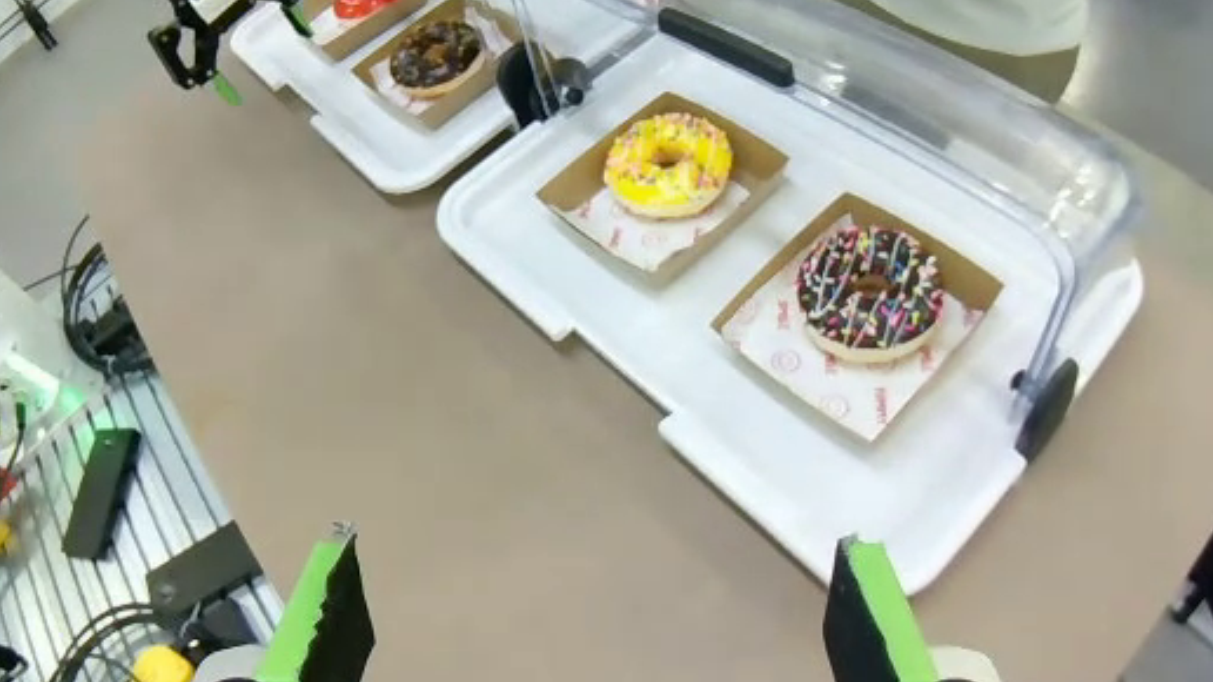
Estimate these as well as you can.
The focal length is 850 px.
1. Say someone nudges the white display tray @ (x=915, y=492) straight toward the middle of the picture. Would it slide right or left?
left
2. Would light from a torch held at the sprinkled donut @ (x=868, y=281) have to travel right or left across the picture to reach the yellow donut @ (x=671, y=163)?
left
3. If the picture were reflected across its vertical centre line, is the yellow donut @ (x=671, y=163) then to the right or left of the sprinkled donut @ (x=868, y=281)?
right
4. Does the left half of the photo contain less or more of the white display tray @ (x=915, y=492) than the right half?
less
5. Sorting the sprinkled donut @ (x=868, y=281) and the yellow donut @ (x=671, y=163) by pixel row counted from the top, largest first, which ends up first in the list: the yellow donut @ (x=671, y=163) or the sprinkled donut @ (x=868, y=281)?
the sprinkled donut
